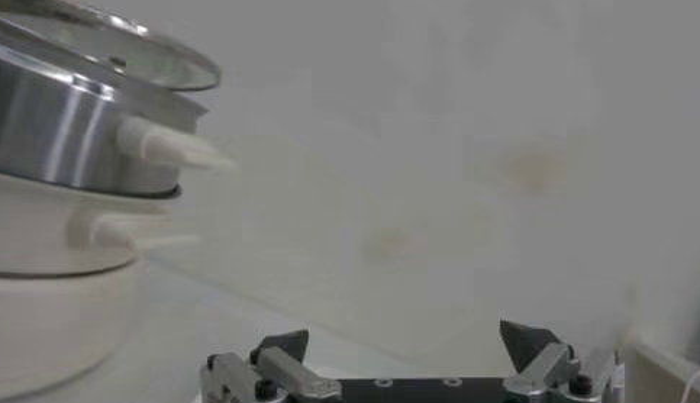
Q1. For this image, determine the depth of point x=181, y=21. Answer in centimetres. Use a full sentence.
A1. From the viewpoint of this photo, point x=181, y=21 is 69.4cm away.

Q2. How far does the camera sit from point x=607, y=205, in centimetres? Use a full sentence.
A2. The distance from the camera to point x=607, y=205 is 67.4cm.

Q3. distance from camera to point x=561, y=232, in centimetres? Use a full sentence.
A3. The camera sees point x=561, y=232 at a depth of 67.6cm.

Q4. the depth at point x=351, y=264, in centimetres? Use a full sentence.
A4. The depth of point x=351, y=264 is 68.0cm.

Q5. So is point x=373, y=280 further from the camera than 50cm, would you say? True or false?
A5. True

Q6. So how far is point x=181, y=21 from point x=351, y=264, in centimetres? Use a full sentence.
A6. In the real scene, point x=181, y=21 and point x=351, y=264 are separated by 41.5cm, point to point.

